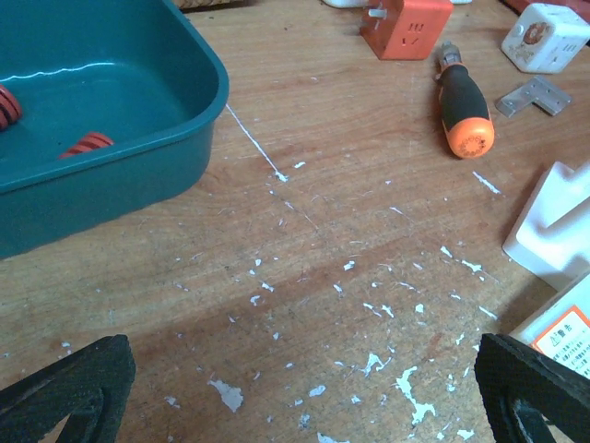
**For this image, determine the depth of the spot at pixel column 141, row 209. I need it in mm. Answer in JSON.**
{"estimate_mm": 215}

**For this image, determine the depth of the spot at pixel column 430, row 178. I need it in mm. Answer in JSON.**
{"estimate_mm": 285}

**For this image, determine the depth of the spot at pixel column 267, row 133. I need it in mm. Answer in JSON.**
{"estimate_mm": 274}

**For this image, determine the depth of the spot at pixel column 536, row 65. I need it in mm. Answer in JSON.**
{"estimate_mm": 411}

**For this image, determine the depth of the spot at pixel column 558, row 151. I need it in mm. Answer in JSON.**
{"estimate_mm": 345}

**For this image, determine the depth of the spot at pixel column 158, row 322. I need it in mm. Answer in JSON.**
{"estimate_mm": 181}

